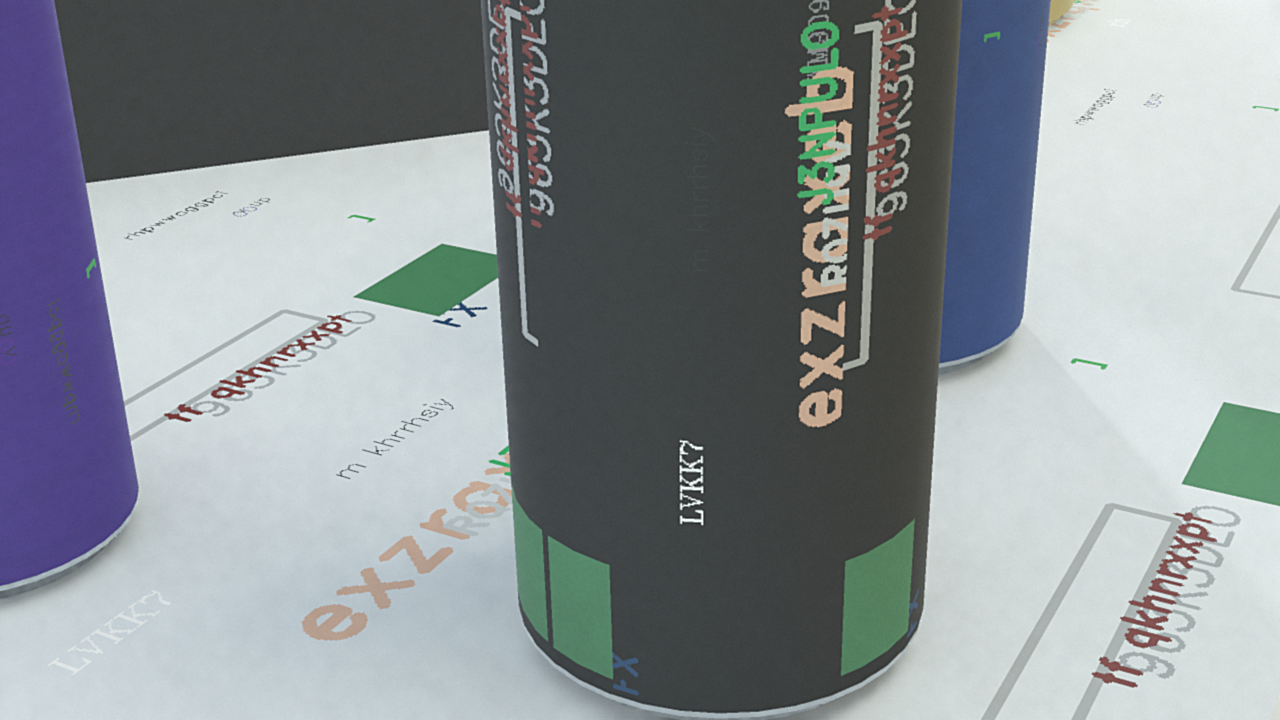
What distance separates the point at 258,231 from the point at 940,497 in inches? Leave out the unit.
8.1
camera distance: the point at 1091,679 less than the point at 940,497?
Yes
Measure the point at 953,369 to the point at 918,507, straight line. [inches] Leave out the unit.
4.2
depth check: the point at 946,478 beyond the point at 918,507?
Yes
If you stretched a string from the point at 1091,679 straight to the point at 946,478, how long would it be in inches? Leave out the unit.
2.5
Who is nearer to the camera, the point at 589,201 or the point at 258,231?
point at 589,201
